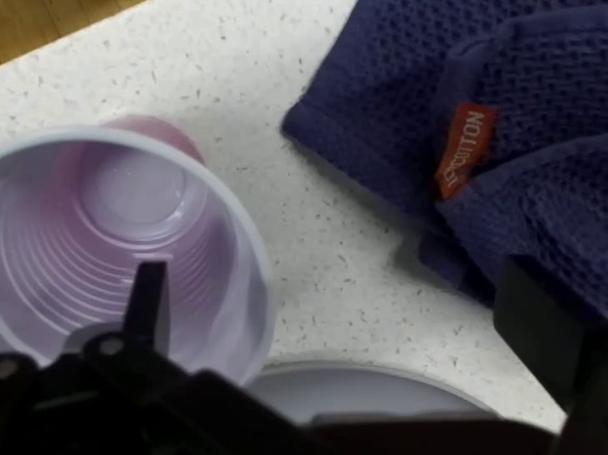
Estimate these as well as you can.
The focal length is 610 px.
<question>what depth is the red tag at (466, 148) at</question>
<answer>20.6 cm</answer>
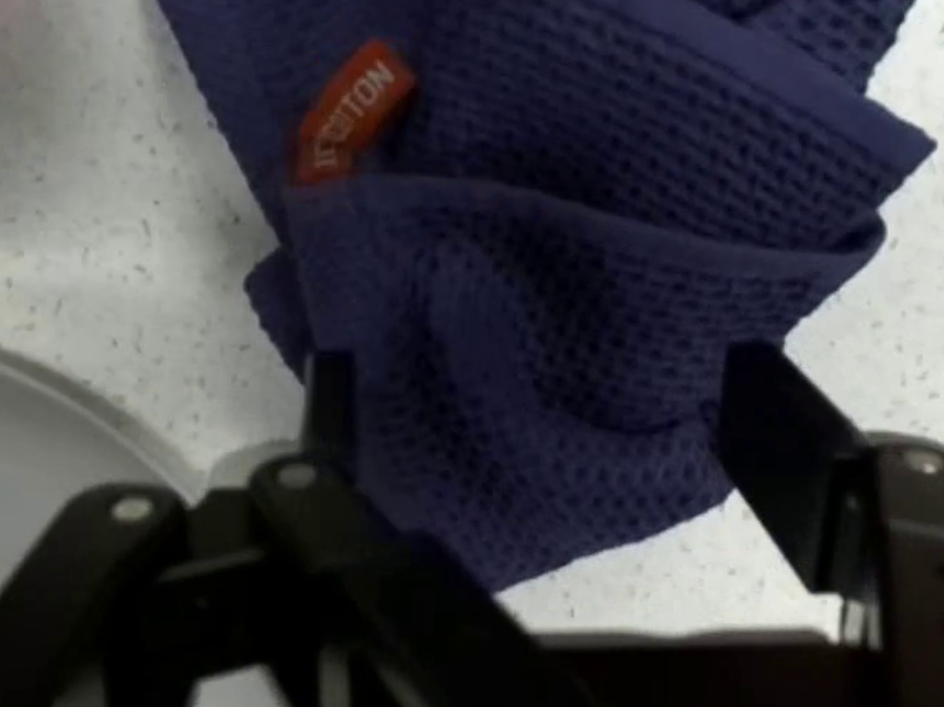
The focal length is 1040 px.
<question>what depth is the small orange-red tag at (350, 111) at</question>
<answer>20.4 cm</answer>
